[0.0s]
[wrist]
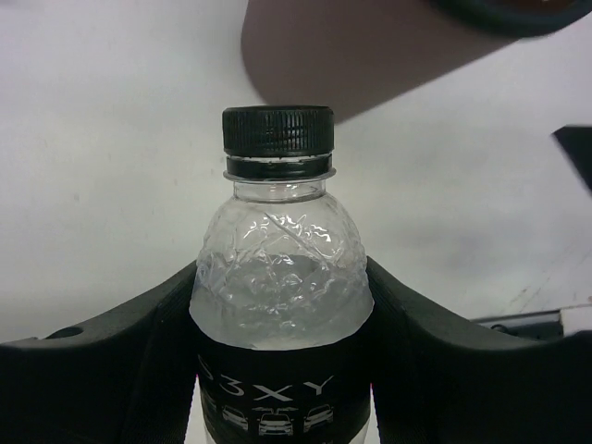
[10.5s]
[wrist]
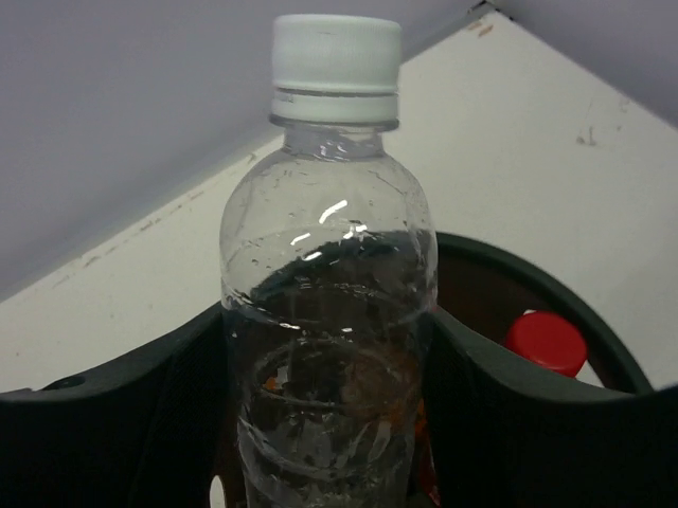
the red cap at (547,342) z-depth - 6.9 inches
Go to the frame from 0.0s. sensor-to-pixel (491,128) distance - 18.9 inches
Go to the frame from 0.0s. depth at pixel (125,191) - 13.2 inches
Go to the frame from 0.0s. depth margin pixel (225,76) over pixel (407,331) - 11.2 inches
